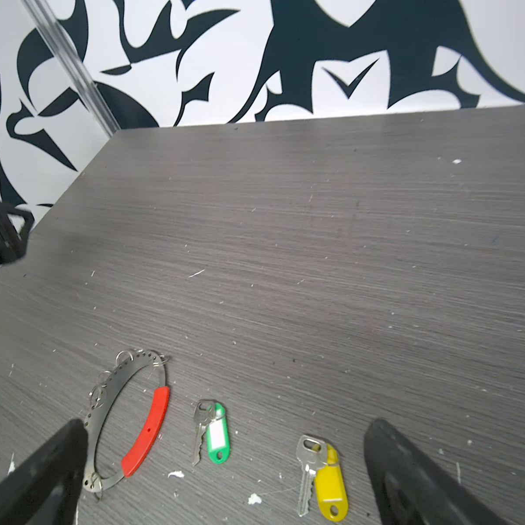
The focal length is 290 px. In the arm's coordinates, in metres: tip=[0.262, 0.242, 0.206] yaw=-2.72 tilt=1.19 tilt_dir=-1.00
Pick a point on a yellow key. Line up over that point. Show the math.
Yellow key: pixel (327, 481)
Going straight down, the gripper lands at: (309, 488)
Gap right in the picture ≈ 0.015 m
Gap up in the picture ≈ 0.003 m
Picture right, in the arm's axes = (cos(yaw), sin(yaw)) = (cos(-2.72), sin(-2.72)) = (-0.912, -0.409)
Picture up, in the arm's axes = (-sin(yaw), cos(yaw)) = (0.409, -0.912)
Move = gap right × picture right + gap up × picture up = 0.015 × (-0.912, -0.409) + 0.003 × (0.409, -0.912) = (-0.012, -0.009) m
New position = tip + move = (0.262, 0.242) + (-0.012, -0.009) = (0.250, 0.233) m
Length of the move = √((-0.012)² + (-0.009)²) = 0.015 m
Lined up already (within 0.02 m)? 0.015 < 0.02, so yes
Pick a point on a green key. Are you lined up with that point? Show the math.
Green key: pixel (213, 432)
Going straight down, the gripper lands at: (309, 488)
Gap right in the picture ≈ -0.082 m
Gap up in the picture ≈ 0.044 m
Picture right, in the arm's axes = (cos(yaw), sin(yaw)) = (cos(-2.72), sin(-2.72)) = (-0.912, -0.409)
Picture up, in the arm's axes = (-sin(yaw), cos(yaw)) = (0.409, -0.912)
Move = gap right × picture right + gap up × picture up = -0.082 × (-0.912, -0.409) + 0.044 × (0.409, -0.912) = (0.093, -0.007) m
New position = tip + move = (0.262, 0.242) + (0.093, -0.007) = (0.355, 0.235) m
Length of the move = √(0.093² + (-0.007)²) = 0.093 m
Lined up (within 0.02 m)? 0.093 ≥ 0.02, so no
